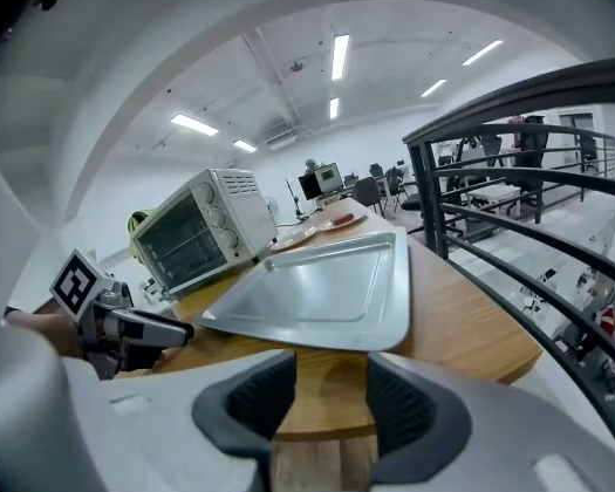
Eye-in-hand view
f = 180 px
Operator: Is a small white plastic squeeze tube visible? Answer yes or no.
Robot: No
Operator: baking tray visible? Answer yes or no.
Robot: Yes
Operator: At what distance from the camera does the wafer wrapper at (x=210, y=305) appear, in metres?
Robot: Wafer wrapper not found
